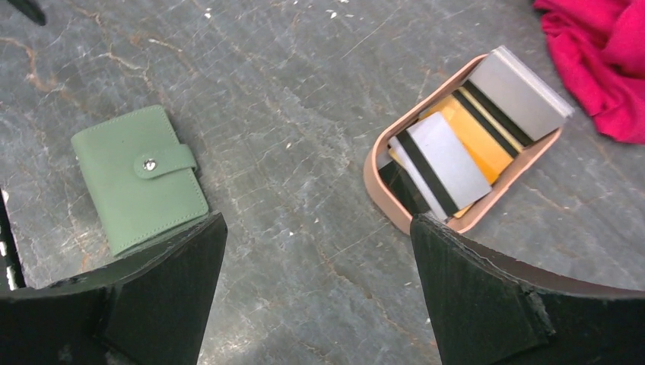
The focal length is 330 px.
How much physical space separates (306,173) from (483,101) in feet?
0.611

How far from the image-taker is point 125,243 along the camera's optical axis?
9.53 inches

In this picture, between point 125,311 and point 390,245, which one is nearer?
point 125,311

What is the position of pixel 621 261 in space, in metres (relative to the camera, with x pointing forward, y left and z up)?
(0.306, -0.282, -0.073)

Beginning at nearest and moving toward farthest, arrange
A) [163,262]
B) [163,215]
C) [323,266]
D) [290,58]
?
[163,262]
[163,215]
[323,266]
[290,58]

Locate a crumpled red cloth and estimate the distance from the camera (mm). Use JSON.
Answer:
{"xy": [601, 54], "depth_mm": 327}

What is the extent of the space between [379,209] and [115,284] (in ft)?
0.783

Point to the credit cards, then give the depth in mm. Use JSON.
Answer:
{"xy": [457, 147], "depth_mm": 292}

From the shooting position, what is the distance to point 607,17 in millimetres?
331

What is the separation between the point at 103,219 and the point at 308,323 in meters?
0.177

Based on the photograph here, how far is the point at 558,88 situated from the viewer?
357 millimetres

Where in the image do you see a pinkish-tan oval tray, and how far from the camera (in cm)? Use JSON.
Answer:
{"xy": [378, 182], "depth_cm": 25.2}

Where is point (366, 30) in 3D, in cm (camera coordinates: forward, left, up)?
(34.7, -4.8, 16.2)

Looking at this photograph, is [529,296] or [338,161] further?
[338,161]

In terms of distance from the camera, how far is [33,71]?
29.0 cm

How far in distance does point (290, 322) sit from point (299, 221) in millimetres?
80

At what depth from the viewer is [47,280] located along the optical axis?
0.243 metres

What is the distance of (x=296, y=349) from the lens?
0.250m

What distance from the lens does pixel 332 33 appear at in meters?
0.341

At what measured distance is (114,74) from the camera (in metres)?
0.298
